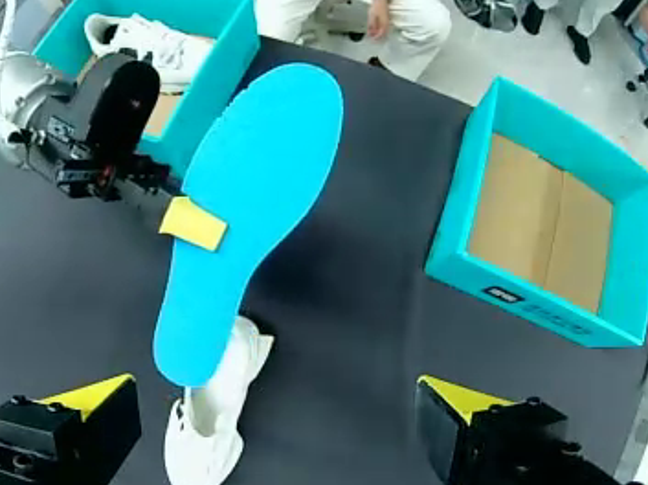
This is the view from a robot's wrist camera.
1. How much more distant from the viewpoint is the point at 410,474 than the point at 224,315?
24.5 centimetres
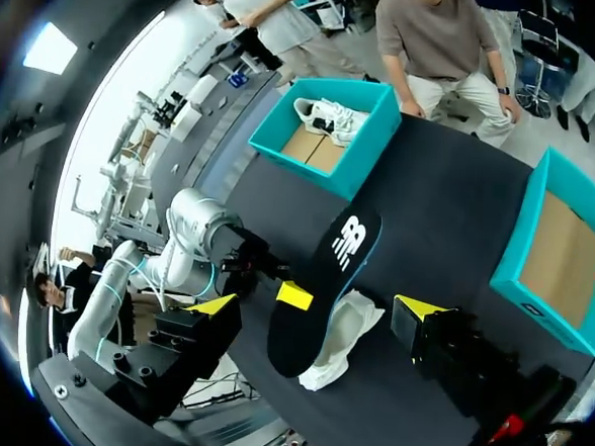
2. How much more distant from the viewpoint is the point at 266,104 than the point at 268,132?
49.8 centimetres
